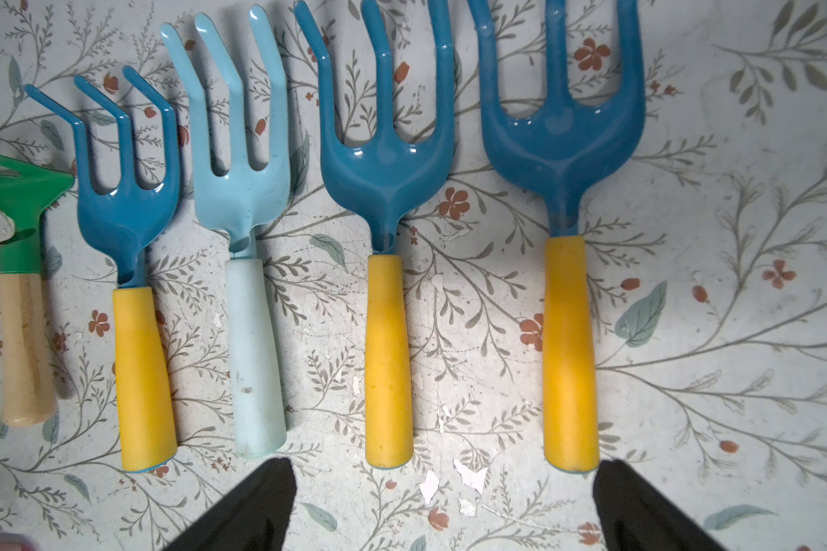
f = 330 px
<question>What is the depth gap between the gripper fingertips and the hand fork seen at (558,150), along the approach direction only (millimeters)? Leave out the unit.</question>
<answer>105</answer>
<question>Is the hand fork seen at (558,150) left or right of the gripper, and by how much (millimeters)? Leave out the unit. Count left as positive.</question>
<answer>-50</answer>
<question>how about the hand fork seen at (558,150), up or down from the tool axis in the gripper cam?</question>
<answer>up</answer>
